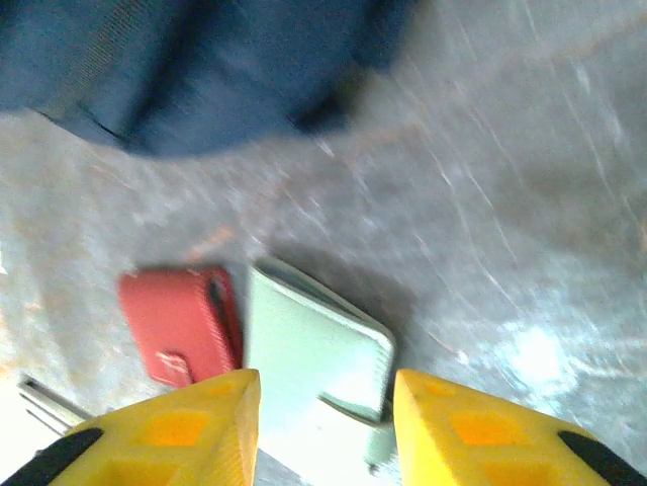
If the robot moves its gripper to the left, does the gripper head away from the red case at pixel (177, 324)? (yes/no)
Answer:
no
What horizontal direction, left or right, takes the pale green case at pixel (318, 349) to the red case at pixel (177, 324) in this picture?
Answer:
left
